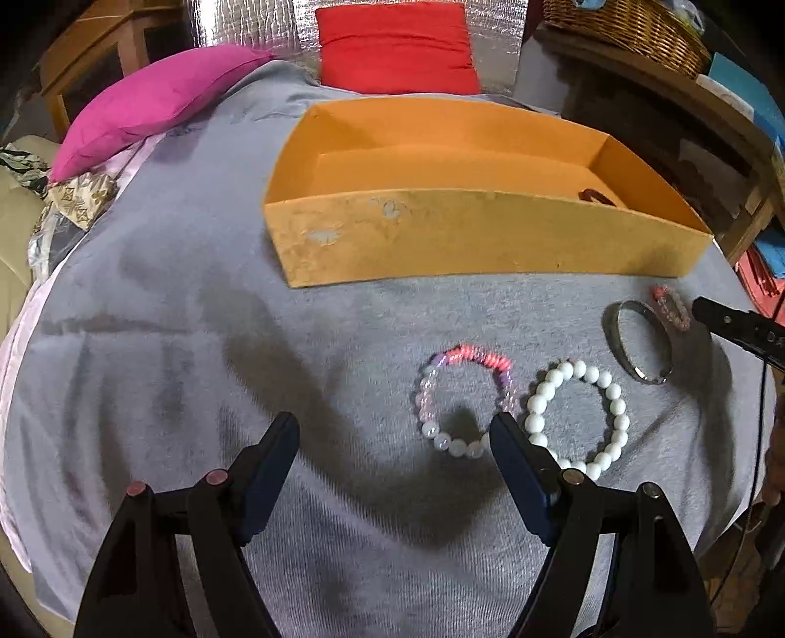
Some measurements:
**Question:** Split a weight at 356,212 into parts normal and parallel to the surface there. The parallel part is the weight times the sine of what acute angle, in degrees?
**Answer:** 88

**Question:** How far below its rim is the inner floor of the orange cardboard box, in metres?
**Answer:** 0.059

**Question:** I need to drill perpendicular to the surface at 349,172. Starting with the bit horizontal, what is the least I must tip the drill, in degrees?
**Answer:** 89

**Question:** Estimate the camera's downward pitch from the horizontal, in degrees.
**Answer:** 56

